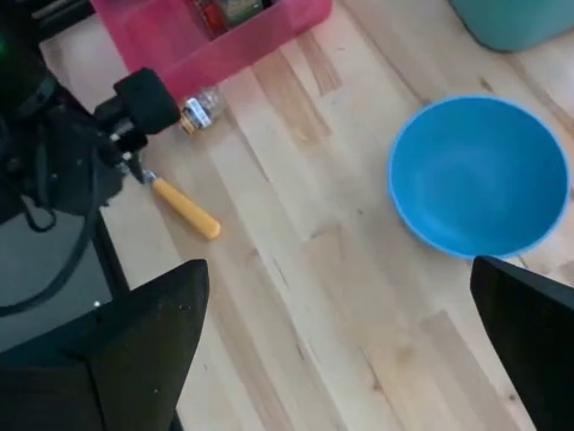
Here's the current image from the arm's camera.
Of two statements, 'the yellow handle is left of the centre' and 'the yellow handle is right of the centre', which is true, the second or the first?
the first
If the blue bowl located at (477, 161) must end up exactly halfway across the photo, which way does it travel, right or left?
left
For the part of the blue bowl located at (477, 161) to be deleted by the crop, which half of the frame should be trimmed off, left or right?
right
